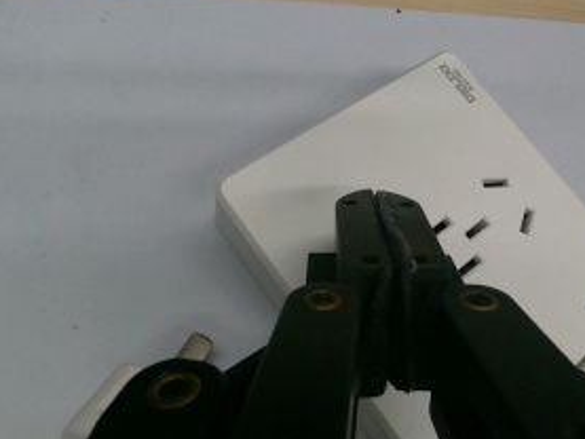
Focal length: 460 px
<question>Identify the one closer to the camera: point (514,241) or point (72,66).
(a) point (514,241) (b) point (72,66)</question>
<answer>(a)</answer>
<question>Order point (573,161) and the white power strip at (529,260) by distance to the camera: which is closest?
(a) point (573,161) (b) the white power strip at (529,260)</question>
<answer>(b)</answer>
<question>Guess how far point (197,317) is from the lens.
(a) 18.7 centimetres (b) 9.0 centimetres (c) 26.9 centimetres (d) 13.0 centimetres</question>
<answer>(d)</answer>
<question>Depth to point (505,262), please.
(a) 23.6 centimetres (b) 16.6 centimetres (c) 11.7 centimetres</question>
<answer>(c)</answer>
<question>Compute the depth of point (385,55) in camera coordinates.
(a) 10.6 centimetres (b) 16.5 centimetres</question>
<answer>(b)</answer>
